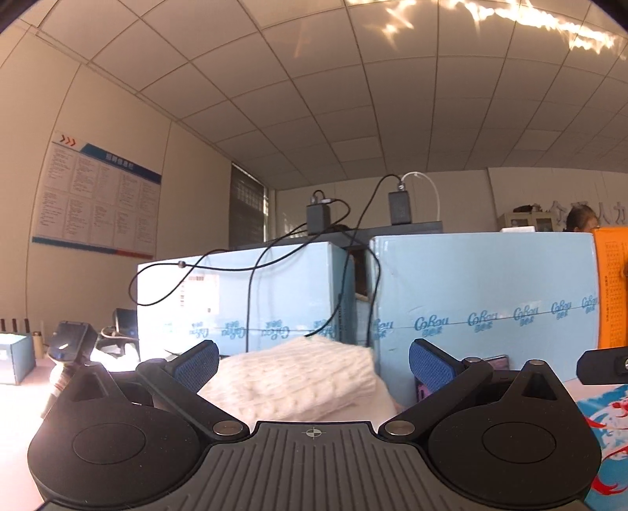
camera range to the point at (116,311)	0.6 m
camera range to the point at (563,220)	2.8 m
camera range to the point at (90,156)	1.5 m
